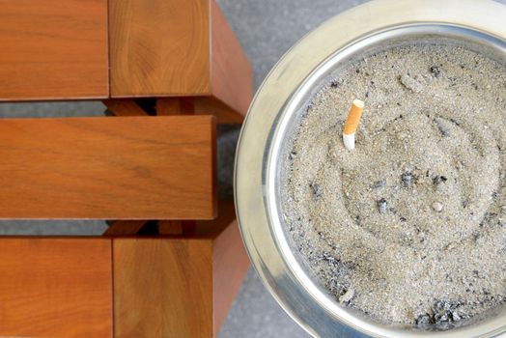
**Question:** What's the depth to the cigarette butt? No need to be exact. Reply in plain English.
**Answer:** Maybe 47 cm.

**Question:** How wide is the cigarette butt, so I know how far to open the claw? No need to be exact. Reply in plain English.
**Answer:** About 1 cm across.

